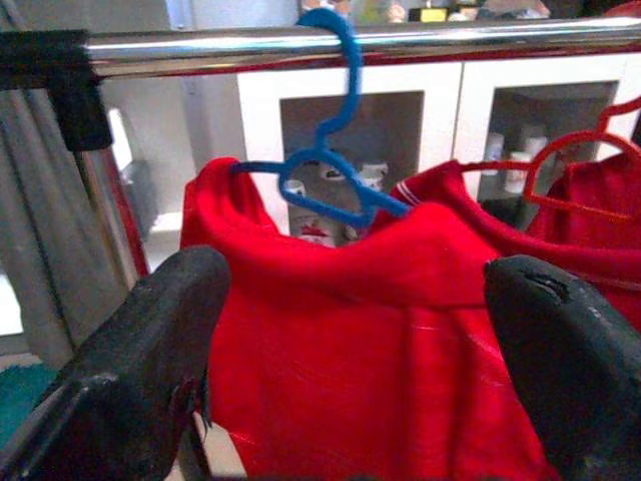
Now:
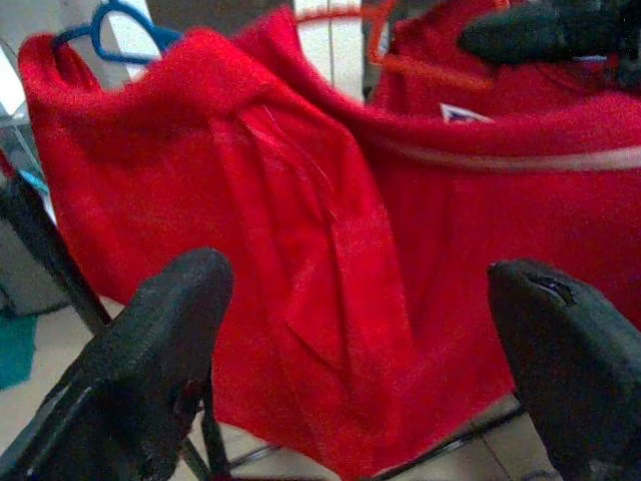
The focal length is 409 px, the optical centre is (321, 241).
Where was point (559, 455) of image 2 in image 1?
on the gripper
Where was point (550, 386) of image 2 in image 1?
on the gripper
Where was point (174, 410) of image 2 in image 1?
on the gripper
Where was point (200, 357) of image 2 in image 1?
on the gripper
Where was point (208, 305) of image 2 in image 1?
on the gripper
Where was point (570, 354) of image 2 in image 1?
on the gripper
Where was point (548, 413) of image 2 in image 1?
on the gripper
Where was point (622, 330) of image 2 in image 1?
on the gripper
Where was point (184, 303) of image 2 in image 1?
on the gripper
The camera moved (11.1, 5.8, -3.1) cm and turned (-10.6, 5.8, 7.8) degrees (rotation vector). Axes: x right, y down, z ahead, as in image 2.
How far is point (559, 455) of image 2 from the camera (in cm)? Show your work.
In image 1: it moves with the camera, so can't triangulate
Depth by eye ≈ 7.4 cm
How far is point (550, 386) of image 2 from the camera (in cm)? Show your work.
In image 1: it moves with the camera, so can't triangulate
Depth by eye ≈ 7.6 cm
